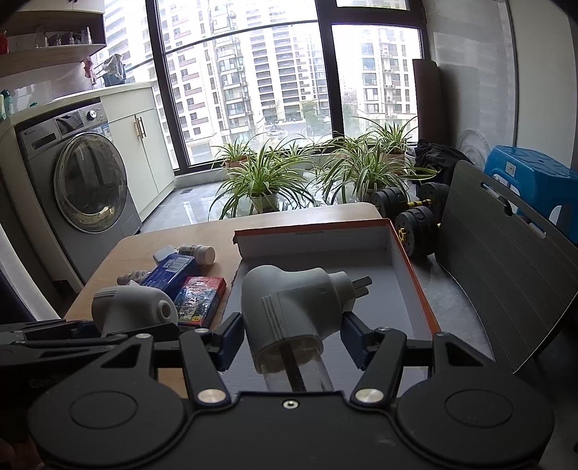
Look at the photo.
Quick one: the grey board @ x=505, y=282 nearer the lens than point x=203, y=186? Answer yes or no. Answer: yes
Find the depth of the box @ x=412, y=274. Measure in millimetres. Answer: 276mm
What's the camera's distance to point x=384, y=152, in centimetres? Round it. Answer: 123cm
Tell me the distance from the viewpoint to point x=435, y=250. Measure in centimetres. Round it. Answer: 89cm
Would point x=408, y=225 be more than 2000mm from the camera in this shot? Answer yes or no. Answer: no
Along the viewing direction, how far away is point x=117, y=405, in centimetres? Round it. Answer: 5cm
